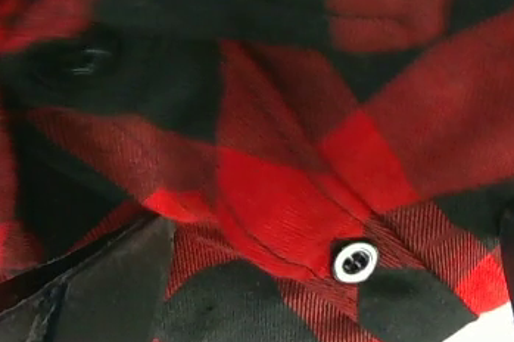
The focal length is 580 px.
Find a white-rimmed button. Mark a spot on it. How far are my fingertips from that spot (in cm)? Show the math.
Where the fingertips would meet: at (331, 220), depth ≈ 14.9 cm
White-rimmed button: at (355, 261), depth ≈ 14.1 cm
Forward = object depth - fingertip depth = 14.1 - 14.9 = -0.8 cm
Right of the fingertips ≈ 0.6 cm
Down from the fingertips ≈ 0.9 cm
Total distance = √(forward² + right² + down²) = √((-0.8)² + 0.6² + 0.9²) = 1.3 cm
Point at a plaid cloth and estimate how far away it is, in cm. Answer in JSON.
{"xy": [346, 86], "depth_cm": 12.6}
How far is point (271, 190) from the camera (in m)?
0.13
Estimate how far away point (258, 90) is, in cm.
12.3
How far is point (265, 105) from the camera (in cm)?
12.5
